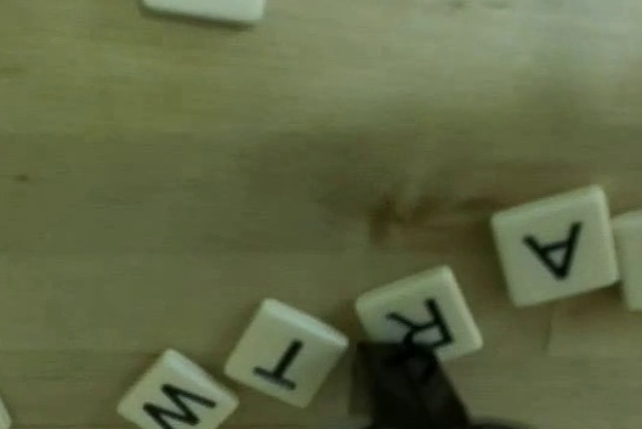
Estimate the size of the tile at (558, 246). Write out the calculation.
Physical span ~ 1.8 cm
Endpoints: (501, 261), (610, 233)
Span in the image = sqrt((610 - 501)**2 + (261 - 233)**2) = 113 px
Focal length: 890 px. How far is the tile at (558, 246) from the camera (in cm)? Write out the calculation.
Distance = focal length * physical span / span in the image = 890 * 1.8 / 113 = 14.2 cm
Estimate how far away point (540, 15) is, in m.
0.137
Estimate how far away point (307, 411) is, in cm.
18.5
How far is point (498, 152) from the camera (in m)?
0.150
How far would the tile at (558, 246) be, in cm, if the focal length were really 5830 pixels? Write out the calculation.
Distance = focal length * physical span / span in the image = 5830 * 1.8 / 113 = 92.9 cm
